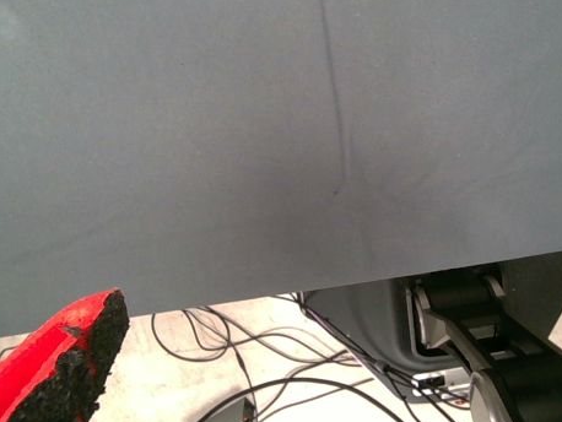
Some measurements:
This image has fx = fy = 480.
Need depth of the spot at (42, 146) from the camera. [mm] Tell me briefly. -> Relative to the camera, the spot at (42, 146) sits at a depth of 293 millimeters.
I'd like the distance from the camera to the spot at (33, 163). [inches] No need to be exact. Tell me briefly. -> In this image, the depth of the spot at (33, 163) is roughly 12 inches.
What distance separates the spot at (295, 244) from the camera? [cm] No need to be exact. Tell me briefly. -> The depth of the spot at (295, 244) is 31 centimeters.
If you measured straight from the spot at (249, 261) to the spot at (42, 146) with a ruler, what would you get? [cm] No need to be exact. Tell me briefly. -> The distance of the spot at (249, 261) from the spot at (42, 146) is about 14 centimeters.
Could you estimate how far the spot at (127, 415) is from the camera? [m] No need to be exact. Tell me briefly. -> The spot at (127, 415) sits 1.55 meters from the camera.
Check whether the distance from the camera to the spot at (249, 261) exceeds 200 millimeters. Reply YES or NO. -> YES
